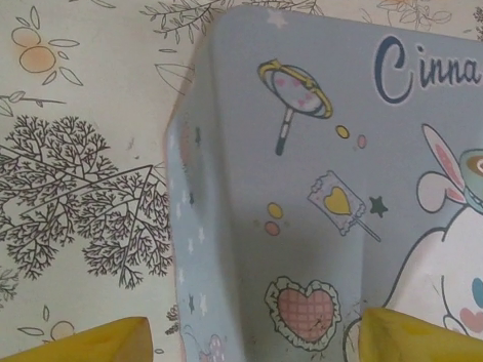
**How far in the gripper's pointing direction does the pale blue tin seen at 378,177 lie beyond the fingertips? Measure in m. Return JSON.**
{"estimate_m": 0.028}

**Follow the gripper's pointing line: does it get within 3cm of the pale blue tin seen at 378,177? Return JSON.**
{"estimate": false}

